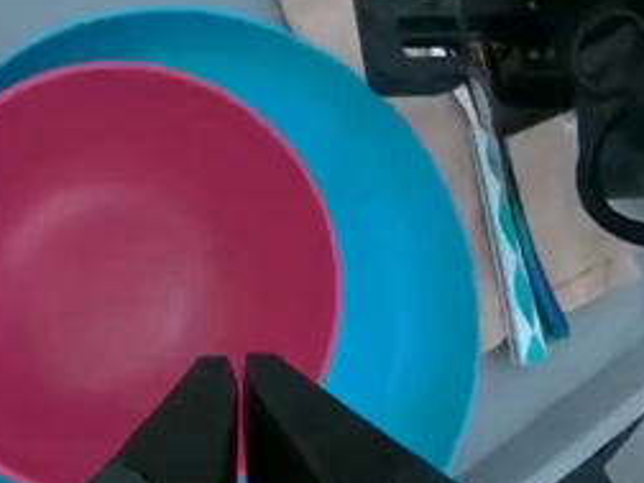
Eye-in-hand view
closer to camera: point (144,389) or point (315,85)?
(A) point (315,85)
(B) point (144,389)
(B) point (144,389)
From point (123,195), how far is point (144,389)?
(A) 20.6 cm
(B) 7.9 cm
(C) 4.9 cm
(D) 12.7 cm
(B) 7.9 cm
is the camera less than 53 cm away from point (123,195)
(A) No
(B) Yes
(B) Yes
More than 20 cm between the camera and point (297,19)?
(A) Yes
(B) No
(A) Yes
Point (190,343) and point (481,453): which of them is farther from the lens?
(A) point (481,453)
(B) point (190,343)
(A) point (481,453)
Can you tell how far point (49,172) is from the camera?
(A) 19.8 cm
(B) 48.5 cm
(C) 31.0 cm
(C) 31.0 cm
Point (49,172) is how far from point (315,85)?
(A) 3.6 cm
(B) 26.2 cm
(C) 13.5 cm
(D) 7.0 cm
(C) 13.5 cm
